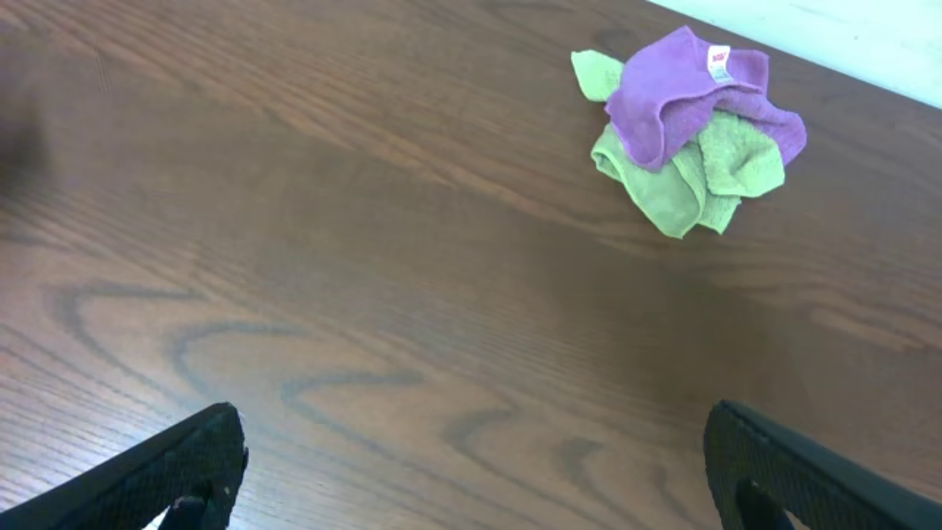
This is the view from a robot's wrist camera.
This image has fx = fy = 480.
(1) Tell me whether the purple cloth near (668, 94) is left or right of the end effector.
Solution: right
(2) Would the jaws have to travel up or down in the wrist-cam image to be aimed directly at the purple cloth?
Solution: up
(3) Give the depth of the purple cloth relative to the camera.
Solution: about 431 mm
